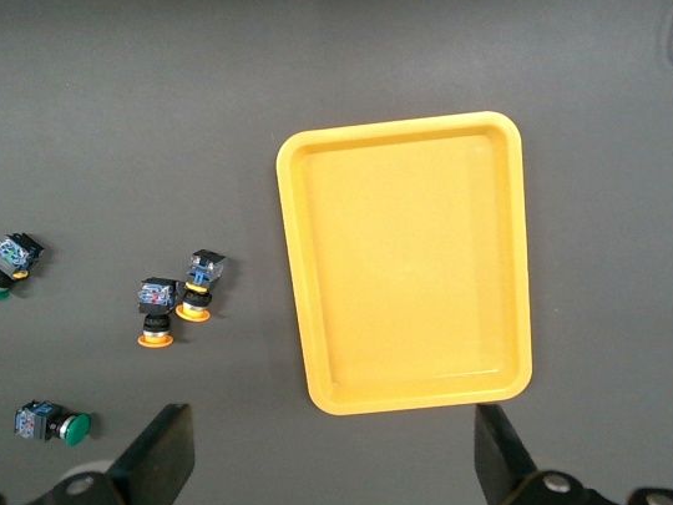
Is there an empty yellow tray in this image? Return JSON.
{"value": true}
